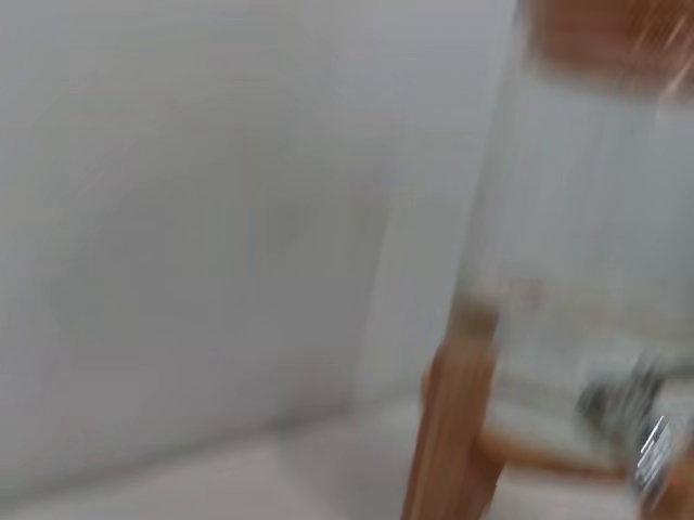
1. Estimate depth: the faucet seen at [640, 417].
31.2 centimetres
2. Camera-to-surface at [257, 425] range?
52.6 centimetres
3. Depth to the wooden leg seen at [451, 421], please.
34.5 centimetres
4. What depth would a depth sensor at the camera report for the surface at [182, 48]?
39.3 centimetres
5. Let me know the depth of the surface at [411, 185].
57.7 centimetres
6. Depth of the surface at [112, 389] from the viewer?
42.7 centimetres
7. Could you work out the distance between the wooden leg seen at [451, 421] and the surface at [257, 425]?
22.3 centimetres
